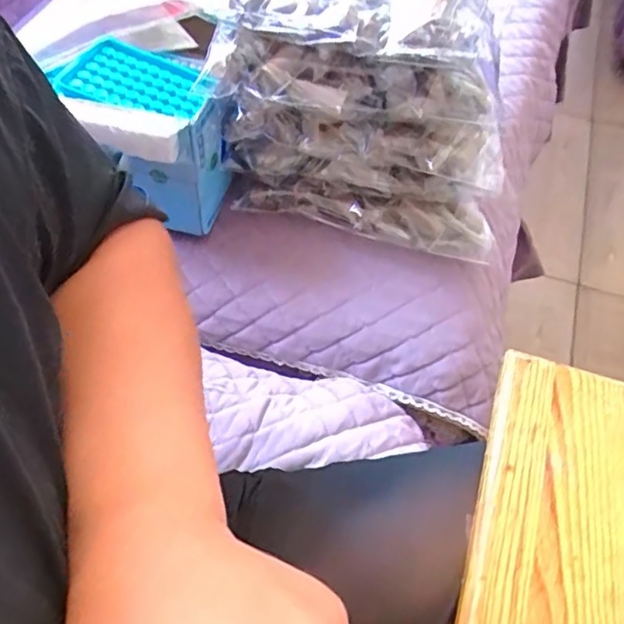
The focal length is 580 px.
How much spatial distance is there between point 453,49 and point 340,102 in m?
0.10

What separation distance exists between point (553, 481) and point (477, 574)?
0.244 feet

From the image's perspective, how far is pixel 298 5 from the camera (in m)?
0.45

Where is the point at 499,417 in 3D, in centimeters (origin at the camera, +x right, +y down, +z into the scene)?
(11.8, 6.6, 37.5)

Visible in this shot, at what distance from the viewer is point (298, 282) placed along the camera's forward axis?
576 millimetres

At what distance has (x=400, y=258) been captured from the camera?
1.895 ft

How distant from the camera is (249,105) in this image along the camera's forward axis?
1.690 feet

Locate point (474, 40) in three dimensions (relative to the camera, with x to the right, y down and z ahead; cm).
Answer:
(12.2, -20.4, 44.2)

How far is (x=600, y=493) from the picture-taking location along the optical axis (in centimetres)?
34.7

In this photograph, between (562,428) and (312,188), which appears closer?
(562,428)

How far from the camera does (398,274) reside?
0.58m

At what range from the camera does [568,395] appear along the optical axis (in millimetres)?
383

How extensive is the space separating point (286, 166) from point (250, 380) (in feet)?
0.69

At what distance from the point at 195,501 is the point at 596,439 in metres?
0.26

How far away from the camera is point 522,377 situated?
39.1 centimetres

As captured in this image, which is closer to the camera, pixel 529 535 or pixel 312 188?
pixel 529 535

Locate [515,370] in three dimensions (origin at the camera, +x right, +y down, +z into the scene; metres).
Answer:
(0.134, 0.038, 0.393)

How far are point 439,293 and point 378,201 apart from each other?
0.11 metres

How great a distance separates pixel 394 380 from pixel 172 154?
0.29 meters

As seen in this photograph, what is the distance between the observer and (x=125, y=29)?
58.0 cm

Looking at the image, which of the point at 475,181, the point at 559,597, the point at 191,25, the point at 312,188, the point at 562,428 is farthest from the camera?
the point at 191,25

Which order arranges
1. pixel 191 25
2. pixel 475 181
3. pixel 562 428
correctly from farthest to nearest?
pixel 191 25 > pixel 475 181 > pixel 562 428

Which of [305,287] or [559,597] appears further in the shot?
[305,287]
